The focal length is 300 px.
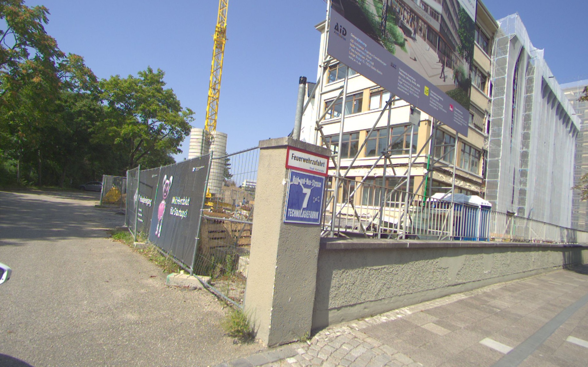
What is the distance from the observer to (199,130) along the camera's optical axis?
25.0m

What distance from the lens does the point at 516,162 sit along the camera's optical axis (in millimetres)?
32692

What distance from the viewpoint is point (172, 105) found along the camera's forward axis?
29380 millimetres

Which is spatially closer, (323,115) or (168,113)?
(323,115)

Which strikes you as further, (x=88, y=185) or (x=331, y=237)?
(x=88, y=185)

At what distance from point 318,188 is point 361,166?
25445 millimetres

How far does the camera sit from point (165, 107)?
86.6 ft

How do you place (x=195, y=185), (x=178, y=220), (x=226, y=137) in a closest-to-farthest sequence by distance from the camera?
(x=195, y=185)
(x=178, y=220)
(x=226, y=137)

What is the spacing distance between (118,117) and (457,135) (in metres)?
30.1

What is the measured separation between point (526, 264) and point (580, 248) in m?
9.59

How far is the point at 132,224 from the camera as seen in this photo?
852 centimetres

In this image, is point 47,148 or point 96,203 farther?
point 47,148

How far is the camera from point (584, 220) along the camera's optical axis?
5326 centimetres

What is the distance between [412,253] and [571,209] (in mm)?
69221

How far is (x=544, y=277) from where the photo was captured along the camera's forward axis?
9.17m

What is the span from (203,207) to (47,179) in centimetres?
4331

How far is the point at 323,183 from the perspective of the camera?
3.20m

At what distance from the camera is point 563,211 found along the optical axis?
50436mm

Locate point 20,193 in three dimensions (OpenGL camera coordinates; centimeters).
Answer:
(-1987, -14, -2189)

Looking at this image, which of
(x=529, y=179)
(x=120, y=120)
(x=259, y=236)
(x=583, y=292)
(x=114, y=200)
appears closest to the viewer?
(x=583, y=292)

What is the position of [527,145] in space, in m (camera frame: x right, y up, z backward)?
(25.42, 4.90, -33.08)

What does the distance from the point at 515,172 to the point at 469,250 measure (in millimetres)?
33336

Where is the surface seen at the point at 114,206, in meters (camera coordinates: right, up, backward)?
(-12.23, -0.97, -20.42)
